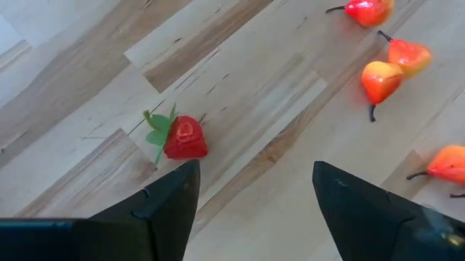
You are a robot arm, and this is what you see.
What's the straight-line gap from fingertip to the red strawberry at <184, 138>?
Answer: 6.5cm
